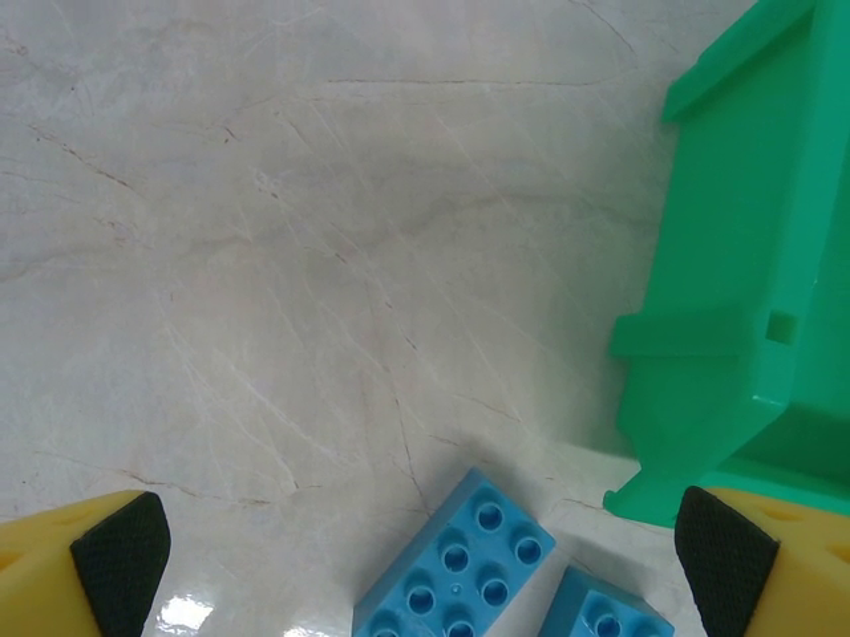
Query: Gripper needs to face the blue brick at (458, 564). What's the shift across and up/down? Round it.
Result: 1 cm to the right, then 6 cm down
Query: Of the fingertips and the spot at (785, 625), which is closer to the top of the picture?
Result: the fingertips
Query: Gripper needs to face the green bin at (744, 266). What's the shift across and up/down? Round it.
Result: 8 cm to the right, then 3 cm up
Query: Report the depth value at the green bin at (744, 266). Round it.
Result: 13 cm
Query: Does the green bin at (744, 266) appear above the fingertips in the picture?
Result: yes
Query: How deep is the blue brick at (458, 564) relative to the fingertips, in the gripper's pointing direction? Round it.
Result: 4 cm
